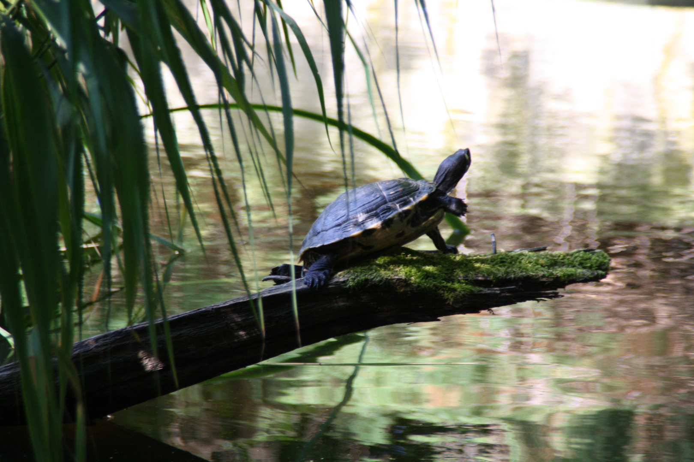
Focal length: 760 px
Which has the lower depth value, point x=25, y=69 or the turtle shell? point x=25, y=69
Compute the depth of point x=221, y=364 in camera coordinates. [inches] 33.9 inches
Please give distance of point x=25, y=69 from the turtle shell at x=372, y=220. [inches] 20.8 inches
depth of point x=482, y=281
[inches] 35.3 inches
Could you estimate how far point x=105, y=351 is from the camera? [inches] 31.8 inches
